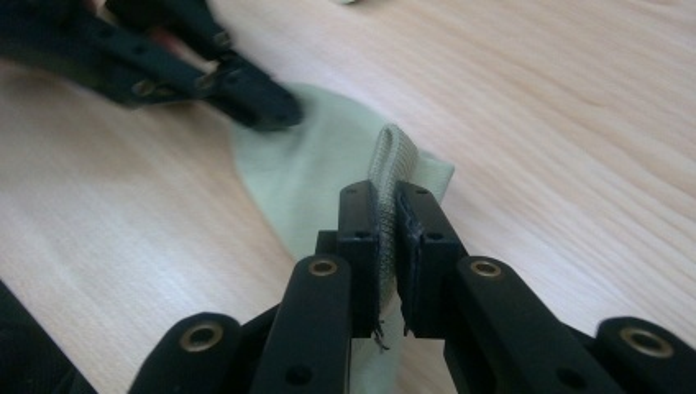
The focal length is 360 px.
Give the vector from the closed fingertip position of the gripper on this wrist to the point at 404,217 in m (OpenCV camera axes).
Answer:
(0.006, -0.003, -0.023)

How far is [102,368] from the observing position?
0.149 meters

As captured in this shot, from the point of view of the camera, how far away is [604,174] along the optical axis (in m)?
0.179

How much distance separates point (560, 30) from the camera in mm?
209

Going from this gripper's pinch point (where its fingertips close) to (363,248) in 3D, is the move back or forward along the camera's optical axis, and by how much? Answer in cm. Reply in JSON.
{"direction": "back", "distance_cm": 3.5}

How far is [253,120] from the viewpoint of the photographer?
6.61 inches

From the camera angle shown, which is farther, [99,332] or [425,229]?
[99,332]

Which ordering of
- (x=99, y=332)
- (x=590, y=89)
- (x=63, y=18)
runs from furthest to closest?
(x=590, y=89)
(x=99, y=332)
(x=63, y=18)

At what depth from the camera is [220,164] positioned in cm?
18.0

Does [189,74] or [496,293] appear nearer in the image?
[496,293]

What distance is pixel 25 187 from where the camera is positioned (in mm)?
175

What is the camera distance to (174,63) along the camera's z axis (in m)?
0.135

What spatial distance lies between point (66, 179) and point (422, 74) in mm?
193

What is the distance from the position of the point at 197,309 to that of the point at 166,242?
3.6cm

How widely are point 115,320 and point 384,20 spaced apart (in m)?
0.210

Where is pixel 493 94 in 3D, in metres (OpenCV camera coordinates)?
(0.080, -0.057, 0.194)

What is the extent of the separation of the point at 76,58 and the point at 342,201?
10.7 centimetres

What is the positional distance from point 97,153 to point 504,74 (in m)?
0.222

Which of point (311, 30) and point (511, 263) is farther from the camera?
point (311, 30)

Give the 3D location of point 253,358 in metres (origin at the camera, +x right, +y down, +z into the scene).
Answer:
(-0.016, 0.028, 0.061)

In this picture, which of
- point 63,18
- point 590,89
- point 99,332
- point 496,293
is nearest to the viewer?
point 496,293

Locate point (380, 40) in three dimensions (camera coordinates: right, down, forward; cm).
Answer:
(1.9, -9.1, 20.6)

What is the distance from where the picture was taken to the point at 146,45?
130mm

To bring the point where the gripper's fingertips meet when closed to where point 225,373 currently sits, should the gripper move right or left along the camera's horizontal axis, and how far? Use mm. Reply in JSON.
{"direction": "left", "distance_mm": 26}

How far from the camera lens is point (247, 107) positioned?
0.158 m

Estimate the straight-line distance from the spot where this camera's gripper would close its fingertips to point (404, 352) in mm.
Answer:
72

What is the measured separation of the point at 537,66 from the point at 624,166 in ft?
0.231
